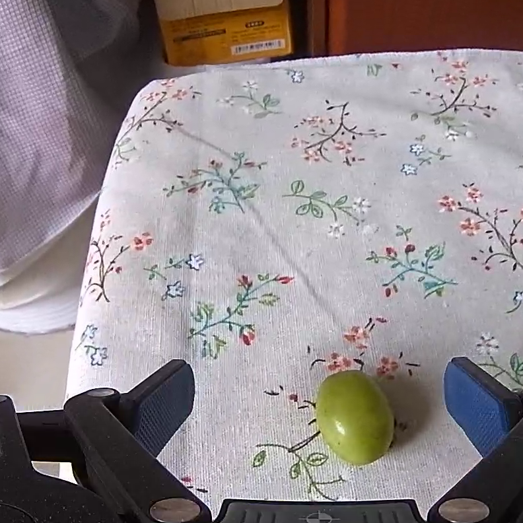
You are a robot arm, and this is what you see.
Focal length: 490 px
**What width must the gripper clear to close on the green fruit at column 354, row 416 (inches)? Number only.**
1.1

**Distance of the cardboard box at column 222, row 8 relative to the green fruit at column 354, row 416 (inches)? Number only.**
15.3

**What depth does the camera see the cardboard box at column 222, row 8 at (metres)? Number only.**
0.413

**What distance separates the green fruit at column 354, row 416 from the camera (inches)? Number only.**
6.6

